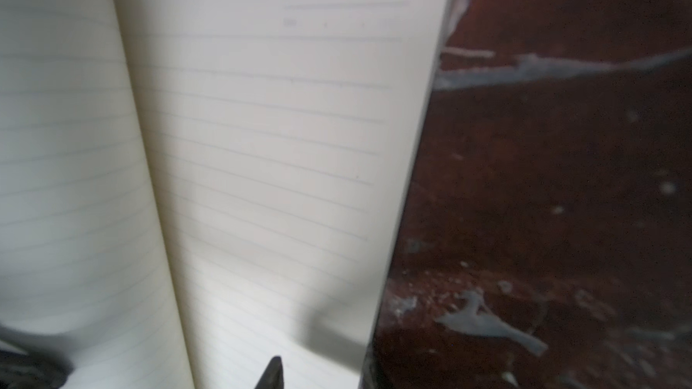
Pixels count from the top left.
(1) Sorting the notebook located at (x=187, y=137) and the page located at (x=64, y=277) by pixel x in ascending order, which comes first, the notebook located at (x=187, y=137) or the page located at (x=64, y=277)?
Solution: The page
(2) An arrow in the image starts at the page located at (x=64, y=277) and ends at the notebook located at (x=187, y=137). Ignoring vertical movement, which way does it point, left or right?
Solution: Right
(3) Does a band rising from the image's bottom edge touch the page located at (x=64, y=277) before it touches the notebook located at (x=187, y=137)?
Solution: Yes
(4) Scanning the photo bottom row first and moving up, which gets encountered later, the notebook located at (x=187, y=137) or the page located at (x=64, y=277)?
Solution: The notebook
